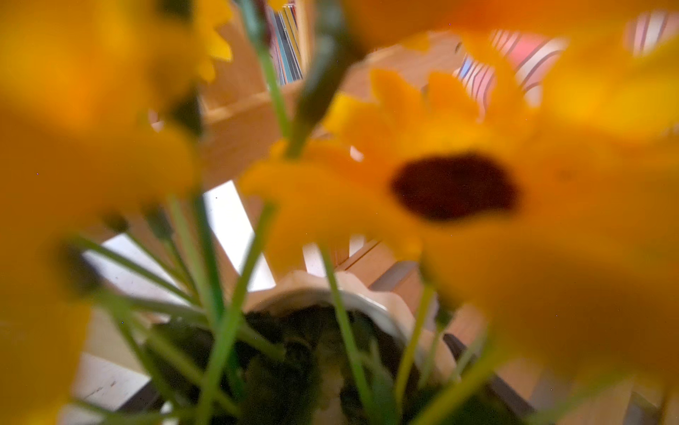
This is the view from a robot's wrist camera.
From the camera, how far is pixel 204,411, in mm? Approximately 61mm.
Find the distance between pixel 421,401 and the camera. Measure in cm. Somewhere near 6.7cm.
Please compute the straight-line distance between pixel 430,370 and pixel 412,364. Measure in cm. My estimate is 0.5cm.
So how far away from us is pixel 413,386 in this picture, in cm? 7.3cm from the camera.
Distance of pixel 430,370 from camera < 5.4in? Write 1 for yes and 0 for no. 1
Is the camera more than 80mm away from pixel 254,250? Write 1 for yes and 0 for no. 0
